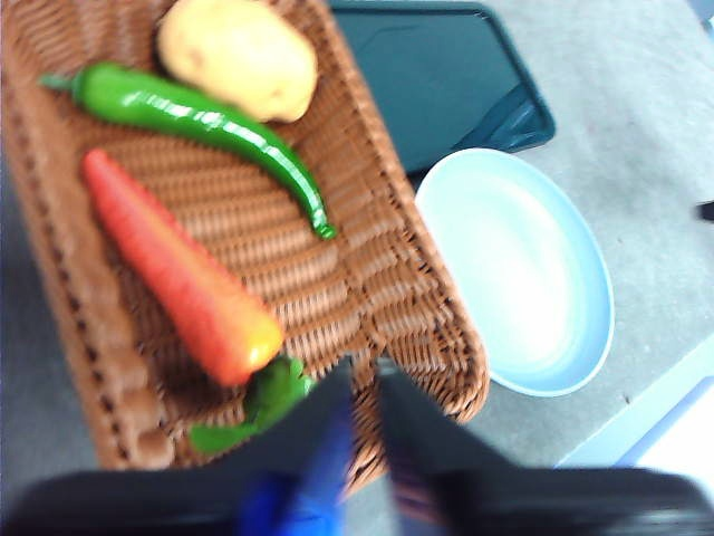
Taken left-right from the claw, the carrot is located 3.5 in left.
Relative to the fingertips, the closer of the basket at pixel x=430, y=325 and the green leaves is the green leaves.
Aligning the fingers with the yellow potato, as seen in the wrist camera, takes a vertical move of 3.2 in up.
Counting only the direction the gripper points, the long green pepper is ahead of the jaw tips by 7.7 in.
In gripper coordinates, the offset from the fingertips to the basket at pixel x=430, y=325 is 1.4 in right, 2.5 in down and 6.4 in forward.
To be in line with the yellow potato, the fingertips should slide 2.8 in left.
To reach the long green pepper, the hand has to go left.
